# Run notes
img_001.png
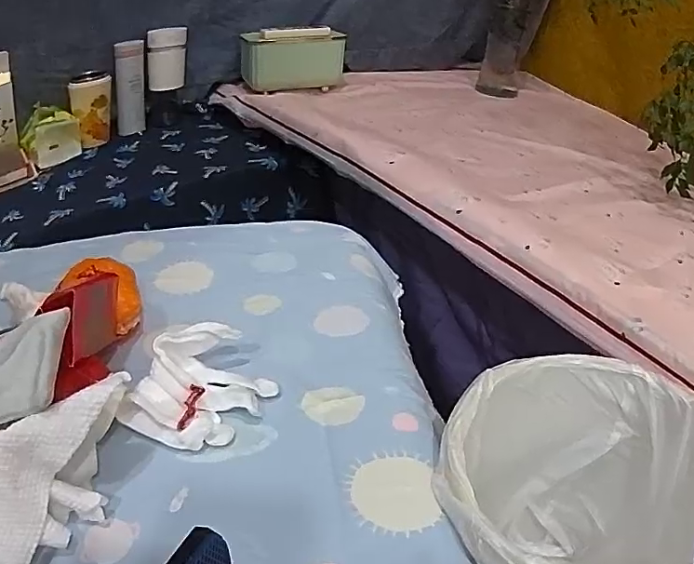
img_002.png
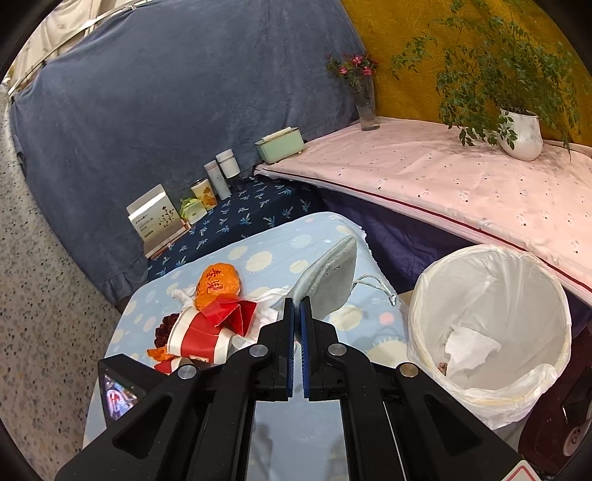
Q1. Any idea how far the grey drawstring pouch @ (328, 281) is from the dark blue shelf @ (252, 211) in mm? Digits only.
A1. 692

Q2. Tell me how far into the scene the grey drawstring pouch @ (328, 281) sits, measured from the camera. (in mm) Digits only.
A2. 142

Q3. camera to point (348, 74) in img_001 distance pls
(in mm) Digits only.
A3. 1222

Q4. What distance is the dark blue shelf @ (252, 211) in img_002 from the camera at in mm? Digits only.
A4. 793

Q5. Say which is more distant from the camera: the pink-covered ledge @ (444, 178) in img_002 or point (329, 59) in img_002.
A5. point (329, 59) in img_002

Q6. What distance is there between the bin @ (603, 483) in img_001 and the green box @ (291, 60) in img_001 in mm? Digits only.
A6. 908

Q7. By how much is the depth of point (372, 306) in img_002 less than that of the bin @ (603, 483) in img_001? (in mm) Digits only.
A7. 196

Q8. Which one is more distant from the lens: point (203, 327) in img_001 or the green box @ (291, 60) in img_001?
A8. green box @ (291, 60) in img_001

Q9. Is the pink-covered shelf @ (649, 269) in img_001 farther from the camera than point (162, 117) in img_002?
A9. no

